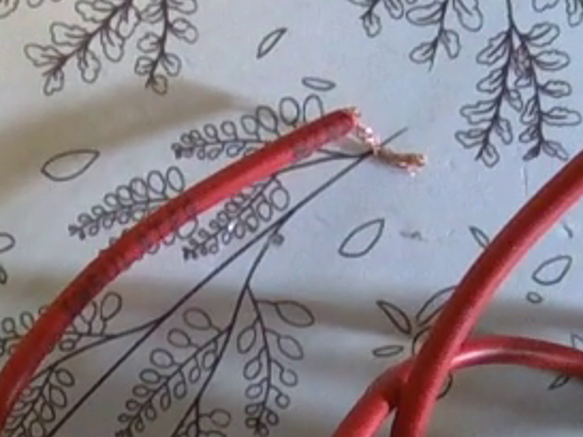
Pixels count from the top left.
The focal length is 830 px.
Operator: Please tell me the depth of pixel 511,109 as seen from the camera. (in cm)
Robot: 10.8cm
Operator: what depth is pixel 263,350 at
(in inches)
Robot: 3.9in
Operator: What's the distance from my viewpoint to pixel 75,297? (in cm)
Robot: 9.8cm
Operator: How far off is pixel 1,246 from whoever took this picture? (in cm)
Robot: 9.9cm
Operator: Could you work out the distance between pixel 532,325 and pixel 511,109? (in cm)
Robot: 2.7cm
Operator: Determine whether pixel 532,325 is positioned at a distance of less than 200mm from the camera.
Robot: Yes
